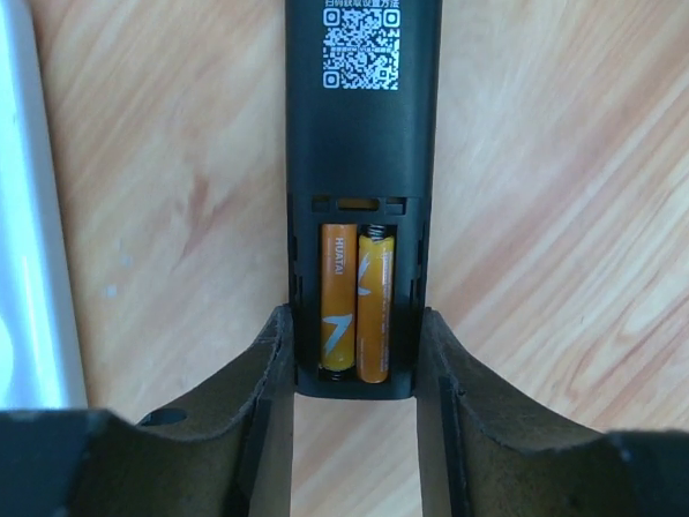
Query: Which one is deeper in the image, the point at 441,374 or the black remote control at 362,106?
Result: the black remote control at 362,106
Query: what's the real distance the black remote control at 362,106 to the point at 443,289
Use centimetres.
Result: approximately 6.1 centimetres
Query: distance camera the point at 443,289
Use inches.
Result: approximately 6.0 inches
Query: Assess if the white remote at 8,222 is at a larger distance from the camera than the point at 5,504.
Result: yes
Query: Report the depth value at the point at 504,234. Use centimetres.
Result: approximately 15.0 centimetres
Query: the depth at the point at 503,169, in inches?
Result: approximately 5.7 inches
